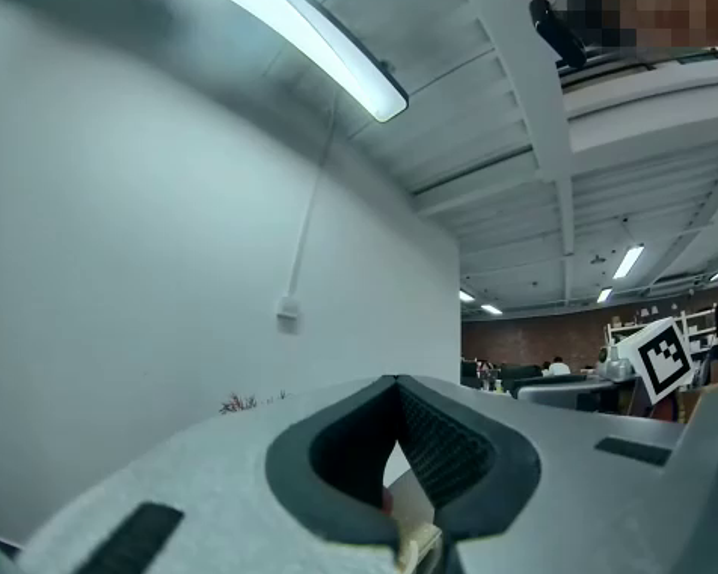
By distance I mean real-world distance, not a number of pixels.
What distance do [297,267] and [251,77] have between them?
46.90 inches

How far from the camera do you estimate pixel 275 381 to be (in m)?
1.010

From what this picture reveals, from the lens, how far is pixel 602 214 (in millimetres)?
1600

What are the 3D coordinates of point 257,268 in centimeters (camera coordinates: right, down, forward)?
(-46.7, -7.7, 101.8)

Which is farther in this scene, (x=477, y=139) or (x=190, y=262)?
(x=477, y=139)

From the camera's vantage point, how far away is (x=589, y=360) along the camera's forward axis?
3577mm

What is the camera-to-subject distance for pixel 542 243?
2.445 meters

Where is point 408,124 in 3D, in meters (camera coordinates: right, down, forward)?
(0.311, -1.123, 1.310)

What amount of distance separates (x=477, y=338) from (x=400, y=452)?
210.32 inches

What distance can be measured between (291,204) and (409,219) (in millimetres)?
1143

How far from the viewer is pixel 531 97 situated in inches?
28.25

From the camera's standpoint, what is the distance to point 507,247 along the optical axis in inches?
108.19

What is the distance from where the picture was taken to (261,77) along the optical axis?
104.0cm

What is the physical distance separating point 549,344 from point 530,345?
480mm

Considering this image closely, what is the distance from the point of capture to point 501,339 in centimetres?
501.2

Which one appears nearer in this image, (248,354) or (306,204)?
(248,354)

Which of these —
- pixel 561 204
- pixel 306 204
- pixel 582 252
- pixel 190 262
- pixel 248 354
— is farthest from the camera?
pixel 582 252

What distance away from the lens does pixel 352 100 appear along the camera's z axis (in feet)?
3.946

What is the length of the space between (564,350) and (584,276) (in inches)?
78.27

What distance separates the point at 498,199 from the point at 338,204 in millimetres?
1626

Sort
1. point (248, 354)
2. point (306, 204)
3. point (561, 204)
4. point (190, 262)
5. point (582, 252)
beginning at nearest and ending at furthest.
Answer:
point (190, 262) < point (248, 354) < point (306, 204) < point (561, 204) < point (582, 252)

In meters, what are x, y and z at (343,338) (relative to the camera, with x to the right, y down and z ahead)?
(-0.093, 0.294, 1.303)

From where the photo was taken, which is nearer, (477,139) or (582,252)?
(477,139)
